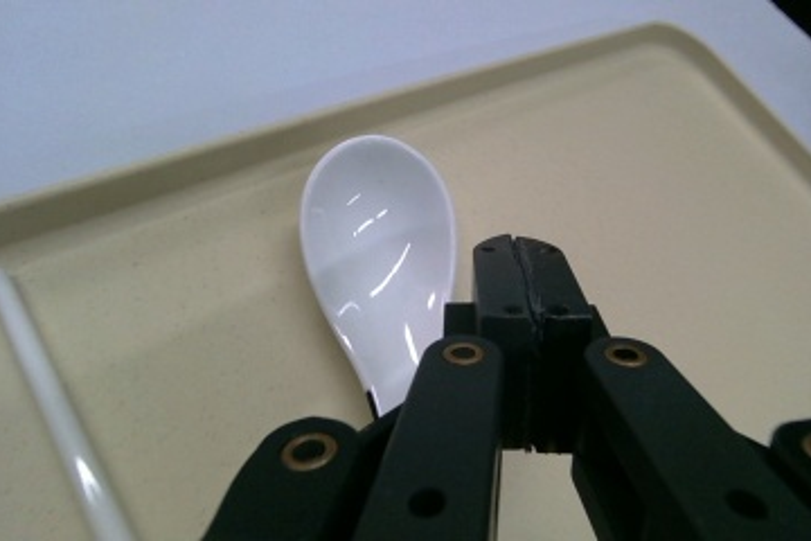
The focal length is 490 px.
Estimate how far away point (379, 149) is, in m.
0.137
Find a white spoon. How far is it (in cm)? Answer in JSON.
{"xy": [381, 264], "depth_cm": 13.2}
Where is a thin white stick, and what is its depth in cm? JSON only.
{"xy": [43, 373], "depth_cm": 10.2}
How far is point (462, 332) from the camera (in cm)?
8.7
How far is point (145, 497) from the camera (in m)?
0.100
